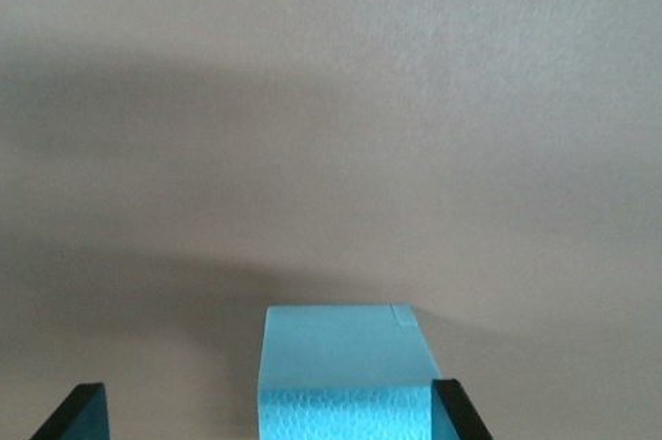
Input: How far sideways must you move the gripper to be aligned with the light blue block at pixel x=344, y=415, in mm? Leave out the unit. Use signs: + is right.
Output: 22
